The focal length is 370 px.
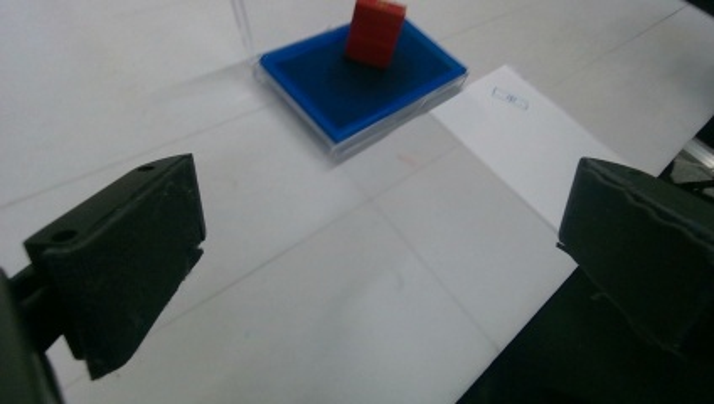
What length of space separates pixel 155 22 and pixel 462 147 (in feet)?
0.77

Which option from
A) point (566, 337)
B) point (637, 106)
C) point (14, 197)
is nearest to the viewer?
point (14, 197)

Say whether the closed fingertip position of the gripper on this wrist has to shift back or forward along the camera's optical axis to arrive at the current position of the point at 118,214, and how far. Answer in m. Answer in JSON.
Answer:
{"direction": "back", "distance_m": 0.045}

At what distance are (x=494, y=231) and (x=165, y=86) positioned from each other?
225 millimetres

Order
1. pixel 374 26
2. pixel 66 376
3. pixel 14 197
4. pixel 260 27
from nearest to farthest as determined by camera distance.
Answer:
pixel 66 376, pixel 14 197, pixel 374 26, pixel 260 27

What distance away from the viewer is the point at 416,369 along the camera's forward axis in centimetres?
17.4

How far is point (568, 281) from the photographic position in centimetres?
21.8

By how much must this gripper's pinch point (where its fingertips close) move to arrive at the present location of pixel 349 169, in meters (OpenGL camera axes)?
(-0.010, 0.016, -0.119)

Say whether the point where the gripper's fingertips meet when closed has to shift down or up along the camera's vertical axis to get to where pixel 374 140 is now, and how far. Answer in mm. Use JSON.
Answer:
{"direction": "up", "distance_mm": 36}

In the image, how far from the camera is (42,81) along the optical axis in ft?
0.70

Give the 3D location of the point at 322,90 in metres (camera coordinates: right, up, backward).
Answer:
(-0.022, 0.073, -0.237)

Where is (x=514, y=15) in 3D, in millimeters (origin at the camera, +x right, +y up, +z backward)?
(159, 189, -367)

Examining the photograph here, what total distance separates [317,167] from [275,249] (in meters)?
0.06

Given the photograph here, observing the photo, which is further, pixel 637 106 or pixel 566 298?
pixel 637 106

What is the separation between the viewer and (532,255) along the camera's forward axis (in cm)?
22.2

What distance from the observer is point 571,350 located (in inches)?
7.68

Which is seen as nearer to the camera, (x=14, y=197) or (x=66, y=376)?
(x=66, y=376)

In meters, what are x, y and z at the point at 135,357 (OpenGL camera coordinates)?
(-0.093, -0.065, -0.153)

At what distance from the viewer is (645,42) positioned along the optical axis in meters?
0.40

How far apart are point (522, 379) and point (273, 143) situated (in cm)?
18.9

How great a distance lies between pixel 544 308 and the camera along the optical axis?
0.676ft

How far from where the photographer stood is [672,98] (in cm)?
35.1

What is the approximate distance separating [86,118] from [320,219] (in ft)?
0.48

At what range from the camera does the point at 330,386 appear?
0.533 feet

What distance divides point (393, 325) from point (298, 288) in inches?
1.99

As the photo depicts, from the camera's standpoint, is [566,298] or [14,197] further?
[566,298]

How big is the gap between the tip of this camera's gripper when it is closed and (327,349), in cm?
9.8
